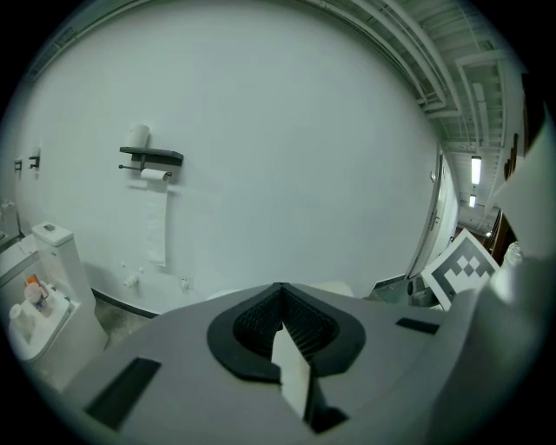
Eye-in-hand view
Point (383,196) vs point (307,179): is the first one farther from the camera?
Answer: Yes.
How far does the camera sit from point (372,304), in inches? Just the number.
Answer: 2.5
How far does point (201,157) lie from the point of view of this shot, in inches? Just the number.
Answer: 19.0
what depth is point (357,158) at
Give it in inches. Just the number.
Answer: 26.1
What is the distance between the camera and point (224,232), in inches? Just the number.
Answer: 23.0
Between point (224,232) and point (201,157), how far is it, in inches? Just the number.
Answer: 13.8
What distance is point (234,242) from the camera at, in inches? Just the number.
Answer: 23.9
